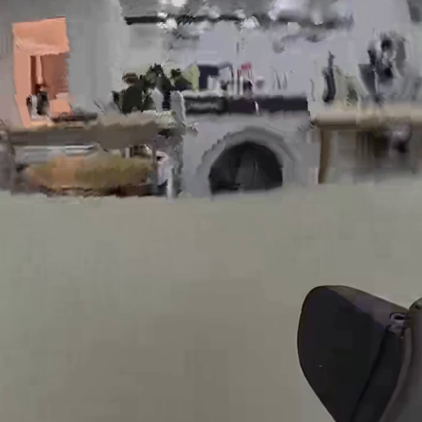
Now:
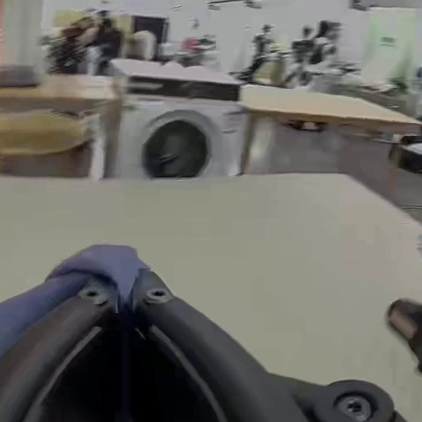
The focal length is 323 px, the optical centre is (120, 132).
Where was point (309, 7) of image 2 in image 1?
[370, 27]
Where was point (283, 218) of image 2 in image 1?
[368, 216]
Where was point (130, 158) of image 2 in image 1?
[198, 188]
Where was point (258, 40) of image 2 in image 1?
[326, 71]
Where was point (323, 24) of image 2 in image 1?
[384, 38]
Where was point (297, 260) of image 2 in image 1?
[390, 255]
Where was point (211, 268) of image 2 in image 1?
[283, 270]
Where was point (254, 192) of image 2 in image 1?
[331, 196]
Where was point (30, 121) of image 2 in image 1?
[95, 162]
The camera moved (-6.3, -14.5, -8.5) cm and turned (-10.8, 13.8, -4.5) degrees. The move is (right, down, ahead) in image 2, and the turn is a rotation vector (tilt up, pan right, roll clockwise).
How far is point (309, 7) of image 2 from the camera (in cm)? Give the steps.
Same point in image 1: (370, 27)
Lens distortion: too large to triangulate
Depth by eye ≈ 569.4 cm
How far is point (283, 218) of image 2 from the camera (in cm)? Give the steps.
Same point in image 1: (368, 216)
Lens distortion: too large to triangulate
Depth by eye ≈ 86.7 cm
